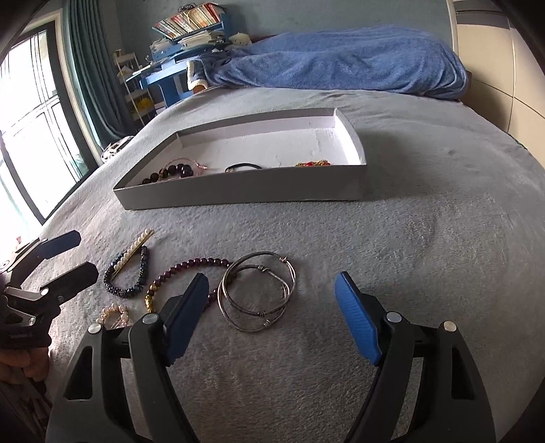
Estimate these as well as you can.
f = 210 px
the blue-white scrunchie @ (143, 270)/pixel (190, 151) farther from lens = blue-white scrunchie not visible
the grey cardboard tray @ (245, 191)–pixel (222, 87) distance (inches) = 38.0
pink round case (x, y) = no pink round case in view
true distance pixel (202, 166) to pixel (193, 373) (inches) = 10.1
